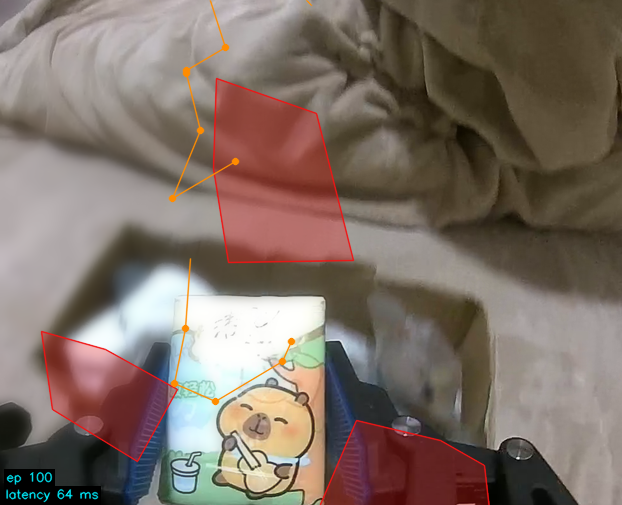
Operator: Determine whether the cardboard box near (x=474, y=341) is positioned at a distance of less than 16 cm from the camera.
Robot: No.
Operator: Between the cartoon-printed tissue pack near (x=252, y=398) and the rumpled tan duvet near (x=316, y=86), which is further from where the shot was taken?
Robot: That's the rumpled tan duvet.
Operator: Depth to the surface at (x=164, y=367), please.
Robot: 10.1 cm, roughly.
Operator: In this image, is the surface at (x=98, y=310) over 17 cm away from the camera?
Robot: Yes.
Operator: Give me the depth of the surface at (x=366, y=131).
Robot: 36.4 cm, roughly.
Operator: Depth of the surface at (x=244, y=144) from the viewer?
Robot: About 38.5 cm.
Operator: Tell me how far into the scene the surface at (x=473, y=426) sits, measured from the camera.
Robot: 19.1 cm, roughly.
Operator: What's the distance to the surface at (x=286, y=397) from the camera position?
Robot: Maybe 10.2 cm.
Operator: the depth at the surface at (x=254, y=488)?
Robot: 9.0 cm or so.
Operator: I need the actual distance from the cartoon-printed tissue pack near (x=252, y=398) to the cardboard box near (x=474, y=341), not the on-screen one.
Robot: They're about 18.1 cm apart.
